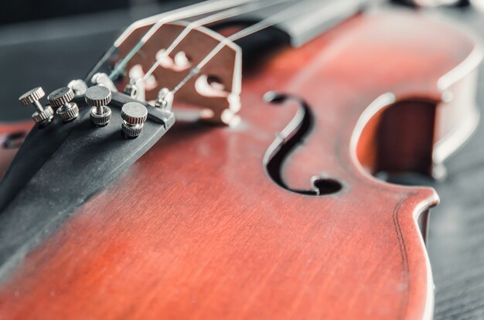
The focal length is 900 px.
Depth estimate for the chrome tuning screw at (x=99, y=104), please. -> 257 mm
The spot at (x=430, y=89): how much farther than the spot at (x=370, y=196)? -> 66 mm
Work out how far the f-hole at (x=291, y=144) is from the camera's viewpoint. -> 299 mm
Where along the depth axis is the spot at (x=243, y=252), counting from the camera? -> 243 mm
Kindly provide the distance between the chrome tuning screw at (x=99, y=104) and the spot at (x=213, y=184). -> 41 mm
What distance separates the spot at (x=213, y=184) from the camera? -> 267 mm
